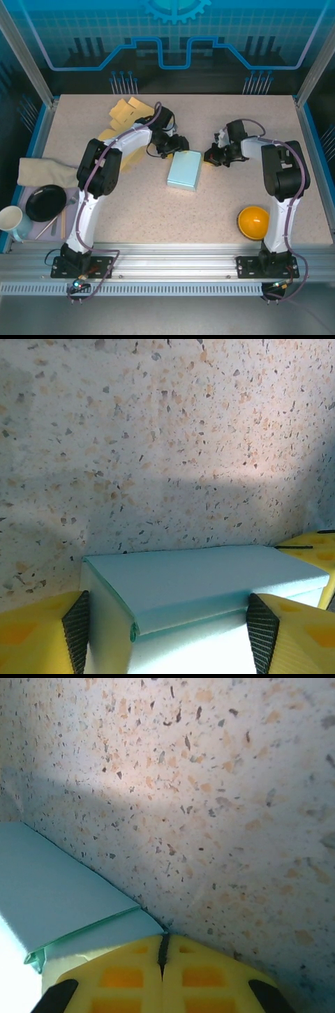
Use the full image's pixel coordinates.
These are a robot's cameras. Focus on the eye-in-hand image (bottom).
**Question:** Sideways, where's the box at (37, 887) compared to the fingertips?
**Answer:** 4.5 centimeters to the left

**Question:** What's the distance from my viewpoint to the box at (37, 887)?
**Answer:** roughly 9.9 centimeters

